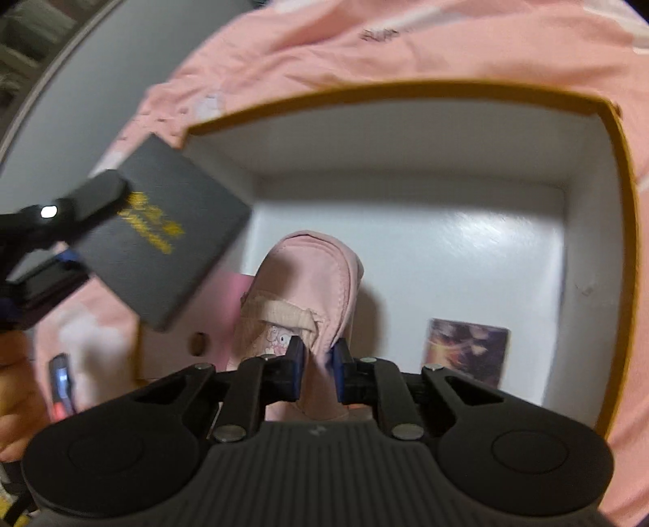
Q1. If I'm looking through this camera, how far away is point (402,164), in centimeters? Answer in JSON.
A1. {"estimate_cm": 21.4}

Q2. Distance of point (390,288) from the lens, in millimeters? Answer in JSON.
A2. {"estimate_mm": 224}

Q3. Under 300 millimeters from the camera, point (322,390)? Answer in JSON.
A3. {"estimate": true}

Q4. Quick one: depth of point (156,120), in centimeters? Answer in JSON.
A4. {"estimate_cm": 38.1}

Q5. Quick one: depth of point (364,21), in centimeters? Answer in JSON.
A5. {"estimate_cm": 29.0}

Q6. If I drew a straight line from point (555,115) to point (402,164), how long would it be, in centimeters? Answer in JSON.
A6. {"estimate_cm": 12.4}

